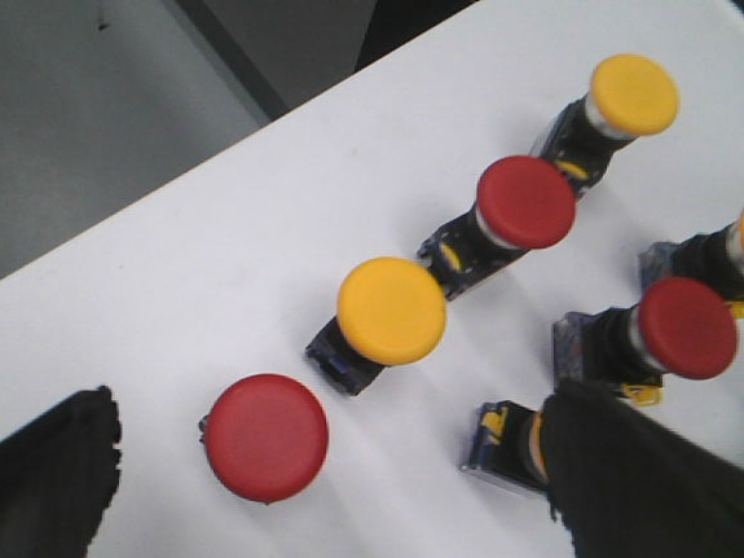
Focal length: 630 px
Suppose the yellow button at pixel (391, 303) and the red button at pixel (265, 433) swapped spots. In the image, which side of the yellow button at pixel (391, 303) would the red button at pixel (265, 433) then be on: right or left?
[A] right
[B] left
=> [A] right
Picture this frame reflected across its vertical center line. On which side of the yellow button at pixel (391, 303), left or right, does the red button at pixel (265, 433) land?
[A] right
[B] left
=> [A] right
